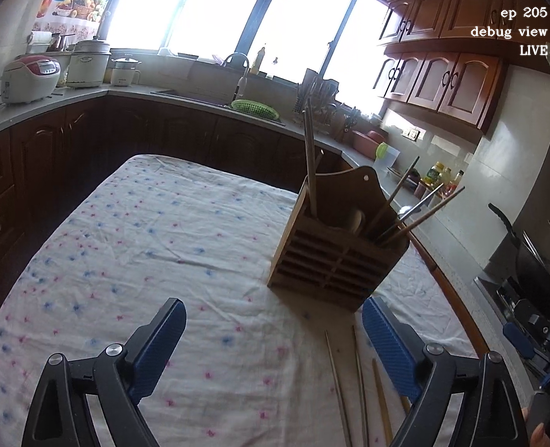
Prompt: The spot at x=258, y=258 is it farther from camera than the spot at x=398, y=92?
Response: no

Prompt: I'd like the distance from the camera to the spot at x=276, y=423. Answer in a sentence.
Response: The z-distance from the camera to the spot at x=276, y=423 is 0.6ft.

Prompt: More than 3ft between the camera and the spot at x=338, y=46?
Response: yes

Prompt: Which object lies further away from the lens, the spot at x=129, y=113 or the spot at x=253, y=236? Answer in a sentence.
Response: Measured from the camera, the farther of the spot at x=129, y=113 and the spot at x=253, y=236 is the spot at x=129, y=113.

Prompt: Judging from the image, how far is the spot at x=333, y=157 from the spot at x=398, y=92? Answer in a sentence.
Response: Going straight from the spot at x=333, y=157 to the spot at x=398, y=92 covers 3.0ft.

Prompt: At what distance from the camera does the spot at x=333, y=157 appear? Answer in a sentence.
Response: The distance from the camera to the spot at x=333, y=157 is 4.5ft.

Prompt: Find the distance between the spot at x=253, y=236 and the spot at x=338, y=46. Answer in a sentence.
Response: Measured point to point, the spot at x=253, y=236 and the spot at x=338, y=46 are 6.3ft apart.

